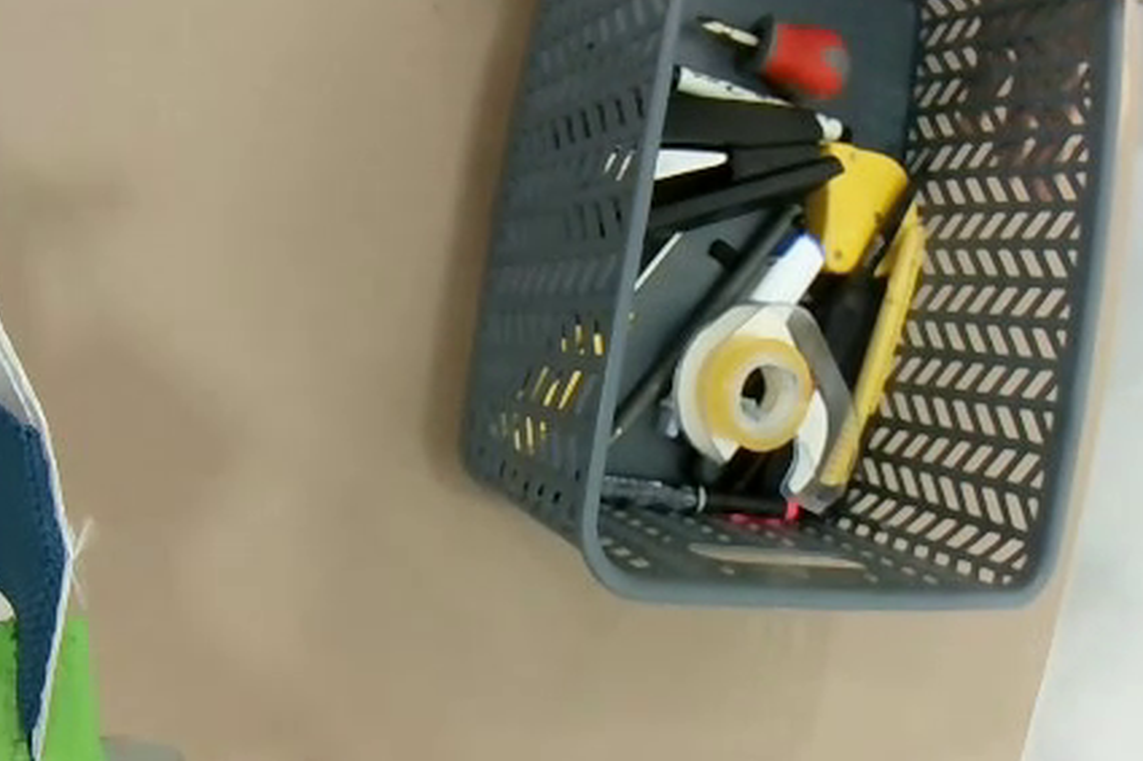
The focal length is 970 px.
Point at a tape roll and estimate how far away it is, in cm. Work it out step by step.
Pixel: (751, 385)
Edge pixels: (697, 393), (810, 393)
Size in the image = 810 - 697 = 113 px
Real size ~ 4.6 cm
Distance from the camera = focal length * real size / size in the image = 970 * 4.6 / 113 = 39.5 cm
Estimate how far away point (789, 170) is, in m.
0.369
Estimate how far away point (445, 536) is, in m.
0.376
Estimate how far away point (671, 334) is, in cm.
38.0
